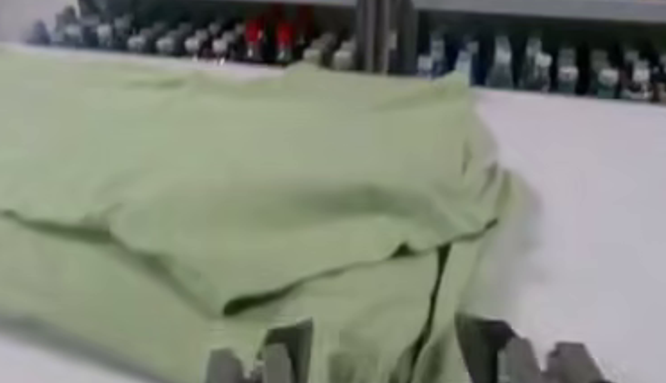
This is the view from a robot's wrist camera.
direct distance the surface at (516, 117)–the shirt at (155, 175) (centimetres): 28
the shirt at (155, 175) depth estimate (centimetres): 40
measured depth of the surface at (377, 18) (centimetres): 117
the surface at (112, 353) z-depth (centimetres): 27
